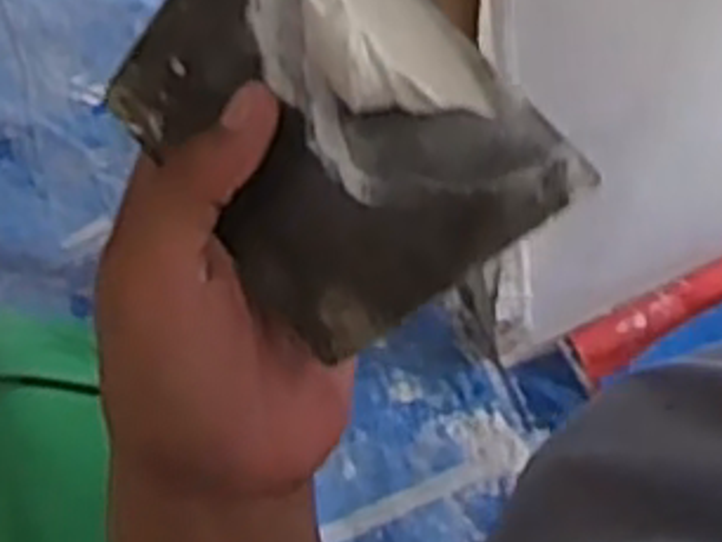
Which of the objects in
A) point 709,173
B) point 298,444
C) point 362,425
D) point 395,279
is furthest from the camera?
point 362,425

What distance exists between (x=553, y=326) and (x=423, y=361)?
0.16 meters

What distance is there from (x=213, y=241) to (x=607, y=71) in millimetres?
529

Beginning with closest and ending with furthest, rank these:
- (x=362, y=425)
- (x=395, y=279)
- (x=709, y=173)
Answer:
(x=395, y=279) → (x=709, y=173) → (x=362, y=425)

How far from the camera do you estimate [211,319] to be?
1.271 ft

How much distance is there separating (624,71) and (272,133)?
53.6 centimetres

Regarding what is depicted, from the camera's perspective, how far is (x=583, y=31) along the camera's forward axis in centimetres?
79.3

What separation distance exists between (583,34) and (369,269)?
0.47 meters

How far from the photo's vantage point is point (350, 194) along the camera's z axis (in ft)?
1.25

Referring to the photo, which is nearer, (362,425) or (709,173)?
(709,173)

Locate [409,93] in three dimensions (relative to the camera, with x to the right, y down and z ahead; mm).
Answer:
(13, -50, 370)

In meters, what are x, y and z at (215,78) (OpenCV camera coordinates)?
(-0.044, -0.059, 0.405)

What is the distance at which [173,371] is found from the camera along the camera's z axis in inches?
15.19

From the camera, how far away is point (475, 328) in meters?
1.62

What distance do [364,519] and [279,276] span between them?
47.84 inches

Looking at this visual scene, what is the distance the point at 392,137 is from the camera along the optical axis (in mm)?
377

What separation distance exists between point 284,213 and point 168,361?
0.173 feet

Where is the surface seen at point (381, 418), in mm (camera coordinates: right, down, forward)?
(26, 175, 1599)

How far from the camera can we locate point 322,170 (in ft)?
1.26

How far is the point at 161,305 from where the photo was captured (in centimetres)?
38.0

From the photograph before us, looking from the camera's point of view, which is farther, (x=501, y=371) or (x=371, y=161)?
(x=501, y=371)

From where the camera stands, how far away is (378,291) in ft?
1.23
